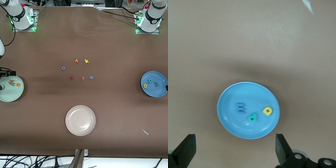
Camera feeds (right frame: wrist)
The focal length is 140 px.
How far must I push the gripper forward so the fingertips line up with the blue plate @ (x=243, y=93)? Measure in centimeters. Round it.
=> 27 centimeters.
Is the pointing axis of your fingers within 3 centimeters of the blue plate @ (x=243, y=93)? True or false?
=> True.
